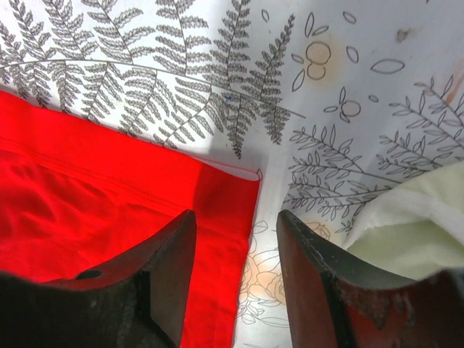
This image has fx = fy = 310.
sideways move to the pale green garment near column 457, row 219: 3.1in to the right.
required lateral move for the red cloth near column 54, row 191: Left.
jaw tips to the red cloth forward along the approach axis: 1.0in.
